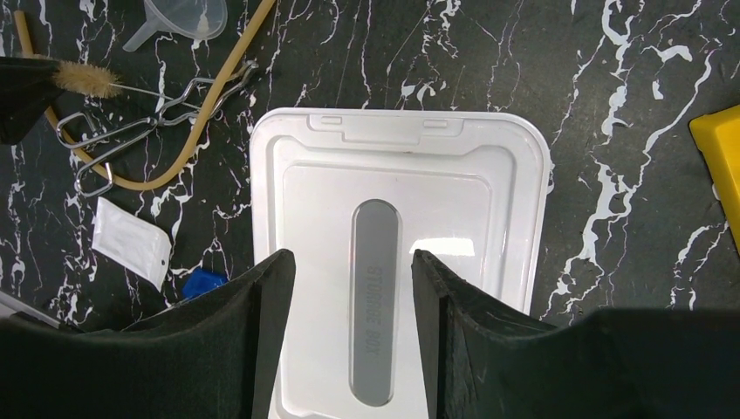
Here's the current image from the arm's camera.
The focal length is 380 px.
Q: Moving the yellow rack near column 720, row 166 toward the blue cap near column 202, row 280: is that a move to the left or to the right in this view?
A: left
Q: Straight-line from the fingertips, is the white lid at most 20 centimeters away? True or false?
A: true
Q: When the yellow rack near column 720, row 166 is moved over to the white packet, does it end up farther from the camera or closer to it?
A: farther
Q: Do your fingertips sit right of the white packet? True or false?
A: true
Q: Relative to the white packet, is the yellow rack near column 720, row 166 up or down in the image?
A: up
